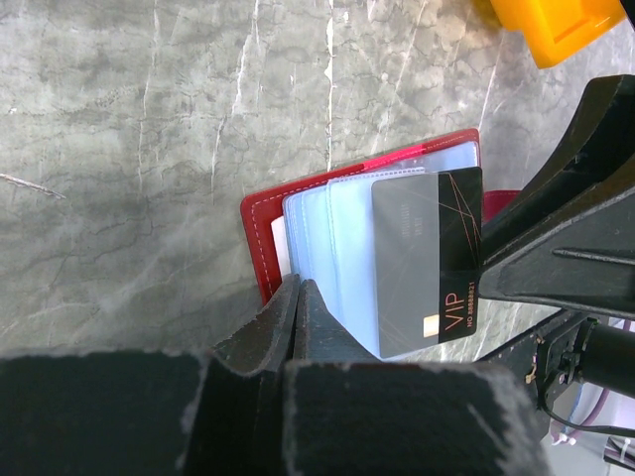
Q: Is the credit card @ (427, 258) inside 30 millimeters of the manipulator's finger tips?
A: no
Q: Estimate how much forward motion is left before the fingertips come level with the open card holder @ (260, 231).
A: about 0.4 inches
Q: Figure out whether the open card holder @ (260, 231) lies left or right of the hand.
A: left
